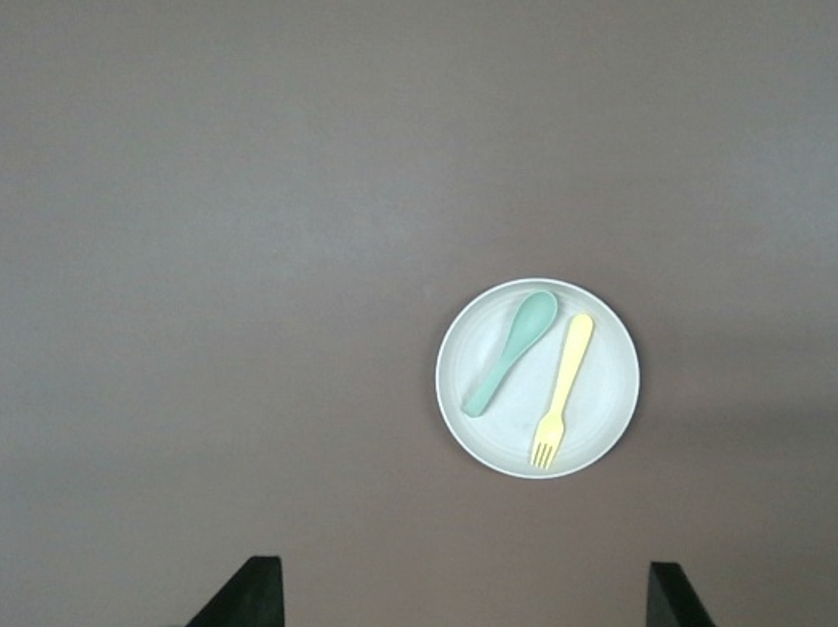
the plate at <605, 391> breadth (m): 0.200
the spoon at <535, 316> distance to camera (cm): 60.7
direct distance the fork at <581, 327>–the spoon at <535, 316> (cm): 4.7
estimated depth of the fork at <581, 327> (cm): 61.0
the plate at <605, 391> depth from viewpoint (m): 0.624
